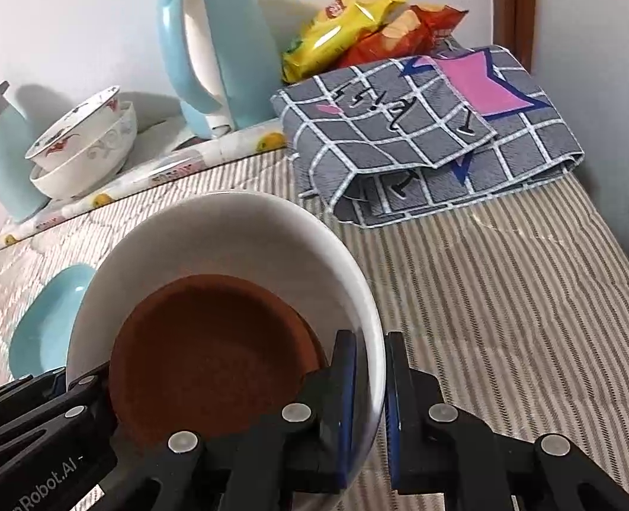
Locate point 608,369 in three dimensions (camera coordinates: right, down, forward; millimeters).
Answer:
(196, 81, 180)

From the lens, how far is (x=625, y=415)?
0.520 feet

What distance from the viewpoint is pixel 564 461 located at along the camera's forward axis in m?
0.05

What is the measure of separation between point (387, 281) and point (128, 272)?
0.615 feet

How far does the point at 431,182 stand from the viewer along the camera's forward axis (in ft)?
1.00

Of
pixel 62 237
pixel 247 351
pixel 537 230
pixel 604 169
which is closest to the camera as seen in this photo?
pixel 247 351

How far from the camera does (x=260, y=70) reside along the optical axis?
1.283 feet

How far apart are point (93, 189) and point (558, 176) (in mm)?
564

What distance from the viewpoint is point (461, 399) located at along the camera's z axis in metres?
0.20

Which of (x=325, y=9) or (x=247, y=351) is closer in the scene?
(x=247, y=351)

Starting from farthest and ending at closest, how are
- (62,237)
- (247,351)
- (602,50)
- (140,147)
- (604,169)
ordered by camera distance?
(140,147), (62,237), (604,169), (602,50), (247,351)

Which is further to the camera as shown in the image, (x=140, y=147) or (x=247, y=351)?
(x=140, y=147)

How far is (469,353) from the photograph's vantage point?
22.1cm

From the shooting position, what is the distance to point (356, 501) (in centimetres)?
18.3

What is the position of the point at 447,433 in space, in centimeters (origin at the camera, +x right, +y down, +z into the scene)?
(2.8, 3.9, 6.9)

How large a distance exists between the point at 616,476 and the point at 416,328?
18.0 cm

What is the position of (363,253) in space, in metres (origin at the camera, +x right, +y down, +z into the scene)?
(0.039, -0.001, 0.290)

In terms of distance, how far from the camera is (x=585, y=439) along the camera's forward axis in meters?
0.16

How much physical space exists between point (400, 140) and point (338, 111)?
6.9 centimetres

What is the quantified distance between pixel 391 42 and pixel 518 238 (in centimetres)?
23.9

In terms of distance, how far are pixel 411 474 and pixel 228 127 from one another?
1.358 feet

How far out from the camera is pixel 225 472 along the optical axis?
0.07 metres

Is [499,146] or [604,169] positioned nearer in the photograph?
[499,146]
